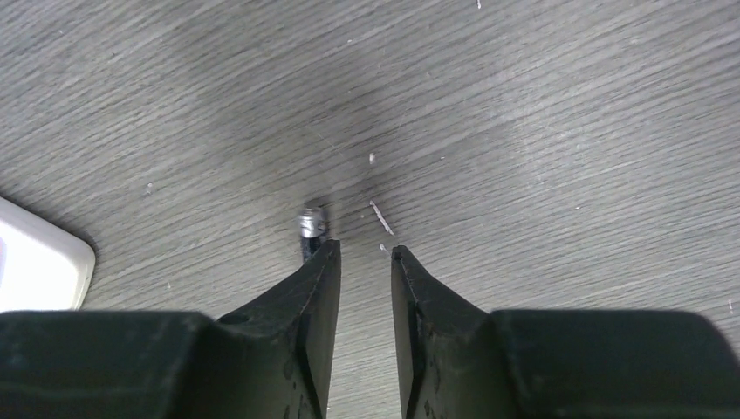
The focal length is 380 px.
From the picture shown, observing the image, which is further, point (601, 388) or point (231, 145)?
point (231, 145)

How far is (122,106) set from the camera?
0.14 meters

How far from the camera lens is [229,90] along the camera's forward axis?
13.8 centimetres

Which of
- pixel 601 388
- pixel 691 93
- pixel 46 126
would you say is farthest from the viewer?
pixel 46 126

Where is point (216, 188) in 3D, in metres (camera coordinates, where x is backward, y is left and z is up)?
(-0.153, 0.063, 0.009)

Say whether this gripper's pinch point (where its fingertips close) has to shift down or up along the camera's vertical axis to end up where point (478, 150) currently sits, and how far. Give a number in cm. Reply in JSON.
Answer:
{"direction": "up", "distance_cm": 3.9}

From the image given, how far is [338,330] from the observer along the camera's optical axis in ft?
0.58

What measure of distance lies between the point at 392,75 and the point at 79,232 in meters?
0.15

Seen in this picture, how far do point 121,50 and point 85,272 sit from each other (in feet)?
0.32

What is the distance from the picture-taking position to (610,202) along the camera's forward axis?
142 mm

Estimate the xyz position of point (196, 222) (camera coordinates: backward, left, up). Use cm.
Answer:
(-16.0, 7.5, -0.5)

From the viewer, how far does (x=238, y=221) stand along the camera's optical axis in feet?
0.52

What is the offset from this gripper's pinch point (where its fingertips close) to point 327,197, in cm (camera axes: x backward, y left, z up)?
(-0.2, 1.5, 2.2)

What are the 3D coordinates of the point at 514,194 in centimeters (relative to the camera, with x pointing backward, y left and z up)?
(-14.4, -5.4, 0.6)

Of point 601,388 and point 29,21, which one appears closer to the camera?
point 601,388

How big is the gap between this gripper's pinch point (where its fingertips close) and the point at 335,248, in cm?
1.4

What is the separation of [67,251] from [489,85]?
0.18 metres

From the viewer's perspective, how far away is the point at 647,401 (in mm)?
30

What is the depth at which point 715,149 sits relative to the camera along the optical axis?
13.2cm

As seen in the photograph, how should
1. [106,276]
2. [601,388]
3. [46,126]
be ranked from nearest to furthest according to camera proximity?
1. [601,388]
2. [46,126]
3. [106,276]

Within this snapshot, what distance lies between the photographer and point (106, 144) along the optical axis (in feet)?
0.49

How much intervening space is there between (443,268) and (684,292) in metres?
0.10

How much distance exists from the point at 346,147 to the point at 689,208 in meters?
0.13

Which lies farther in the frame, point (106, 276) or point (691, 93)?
point (106, 276)

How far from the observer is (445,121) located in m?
0.14

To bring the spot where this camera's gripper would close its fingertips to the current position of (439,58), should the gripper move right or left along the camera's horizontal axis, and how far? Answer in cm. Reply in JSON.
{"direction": "right", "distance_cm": 2.6}
